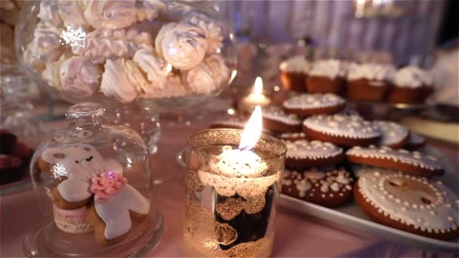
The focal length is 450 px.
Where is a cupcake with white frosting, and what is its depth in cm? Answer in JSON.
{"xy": [368, 81], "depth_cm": 61.7}
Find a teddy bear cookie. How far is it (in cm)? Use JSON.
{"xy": [93, 194], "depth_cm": 30.8}
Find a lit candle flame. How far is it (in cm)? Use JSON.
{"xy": [251, 130], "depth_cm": 30.7}
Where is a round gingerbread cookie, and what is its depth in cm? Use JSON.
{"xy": [396, 160], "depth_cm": 37.9}
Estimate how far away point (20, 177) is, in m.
0.385
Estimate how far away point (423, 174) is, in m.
0.376
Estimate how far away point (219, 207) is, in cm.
28.7
